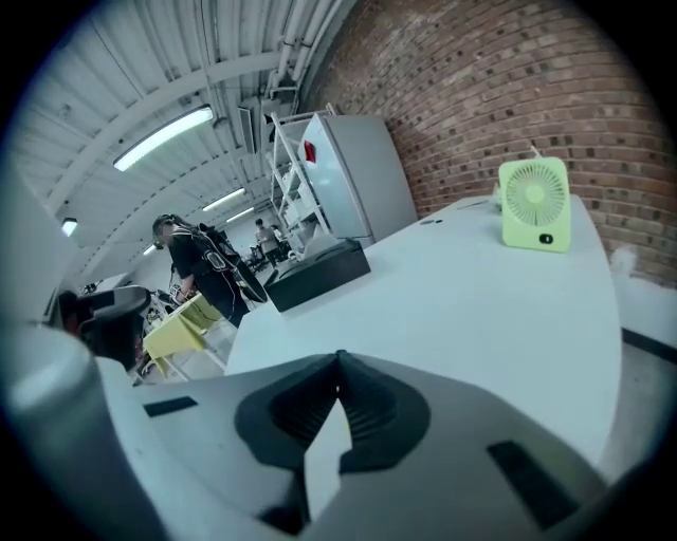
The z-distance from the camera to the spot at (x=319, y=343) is 233 mm.
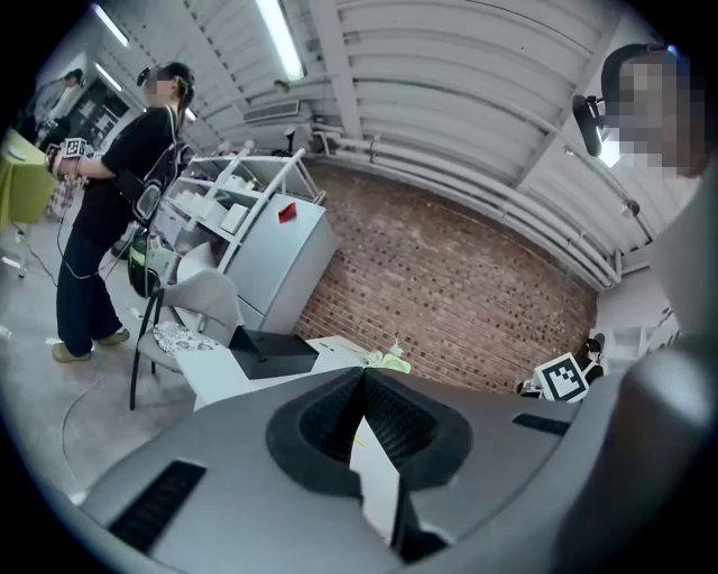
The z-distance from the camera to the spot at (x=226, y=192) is 1391 mm.
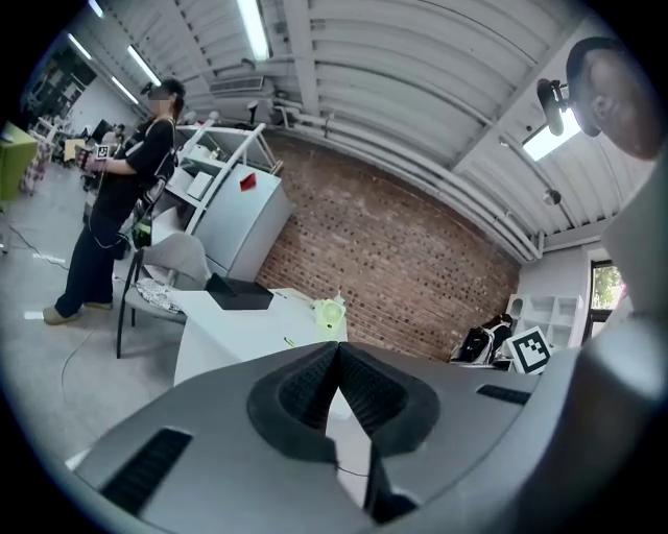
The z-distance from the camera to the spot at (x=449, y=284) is 1673 mm.
